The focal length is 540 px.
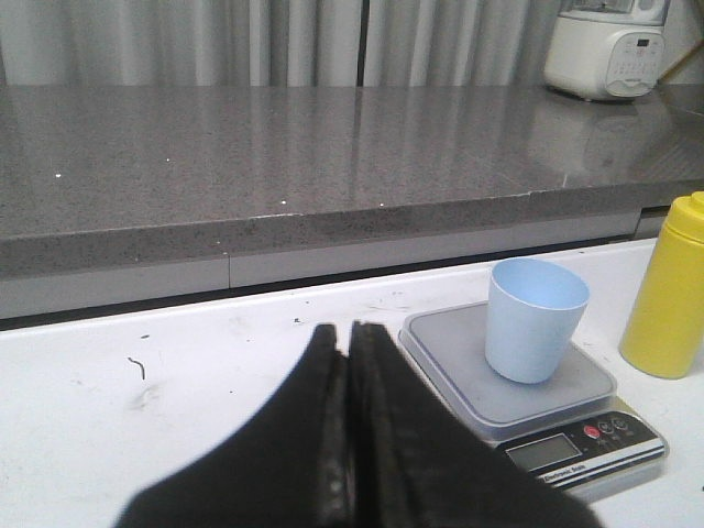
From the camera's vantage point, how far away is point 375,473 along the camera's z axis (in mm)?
74

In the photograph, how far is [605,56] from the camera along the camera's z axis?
3.737 ft

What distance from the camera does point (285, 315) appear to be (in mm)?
569

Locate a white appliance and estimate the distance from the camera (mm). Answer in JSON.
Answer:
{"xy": [605, 46], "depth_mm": 1134}

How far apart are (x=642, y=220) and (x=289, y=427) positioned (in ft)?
2.759

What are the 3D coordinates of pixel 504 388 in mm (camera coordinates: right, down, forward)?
(122, 120, 436)

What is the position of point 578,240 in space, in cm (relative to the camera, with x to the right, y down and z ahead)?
(31.7, 0.1, 76.3)

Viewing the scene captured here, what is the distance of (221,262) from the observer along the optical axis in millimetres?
574

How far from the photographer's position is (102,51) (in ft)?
3.370

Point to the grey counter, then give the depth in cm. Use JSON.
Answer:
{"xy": [276, 154], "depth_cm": 74.0}

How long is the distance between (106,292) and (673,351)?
21.75 inches

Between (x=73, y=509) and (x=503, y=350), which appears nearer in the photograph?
(x=73, y=509)

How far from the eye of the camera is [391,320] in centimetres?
57.2

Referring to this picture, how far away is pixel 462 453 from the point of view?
0.232ft

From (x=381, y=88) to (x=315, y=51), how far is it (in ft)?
0.537

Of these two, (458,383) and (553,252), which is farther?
(553,252)

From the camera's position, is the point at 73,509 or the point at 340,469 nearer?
the point at 340,469

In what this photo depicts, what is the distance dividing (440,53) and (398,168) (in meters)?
0.668

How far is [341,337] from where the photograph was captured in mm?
544
